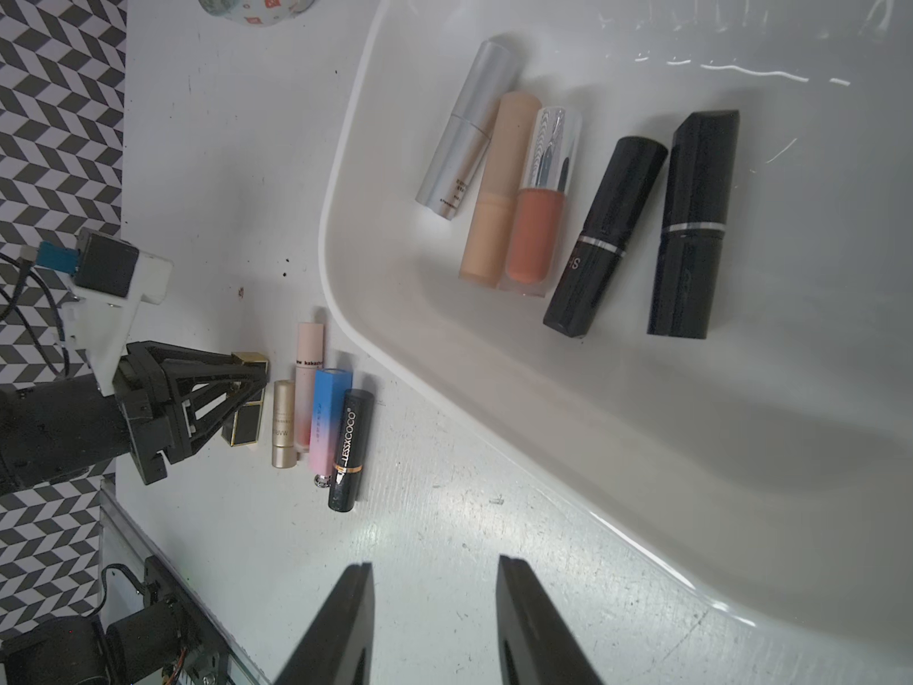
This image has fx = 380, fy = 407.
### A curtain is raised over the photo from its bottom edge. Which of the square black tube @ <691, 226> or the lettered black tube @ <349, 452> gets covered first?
The lettered black tube

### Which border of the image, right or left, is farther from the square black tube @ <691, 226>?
Left

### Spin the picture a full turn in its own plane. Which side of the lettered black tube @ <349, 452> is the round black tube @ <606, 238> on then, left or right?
Right

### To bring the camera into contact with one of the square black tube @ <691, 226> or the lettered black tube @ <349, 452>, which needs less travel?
The square black tube

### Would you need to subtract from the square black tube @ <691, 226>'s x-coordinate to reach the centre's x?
Yes

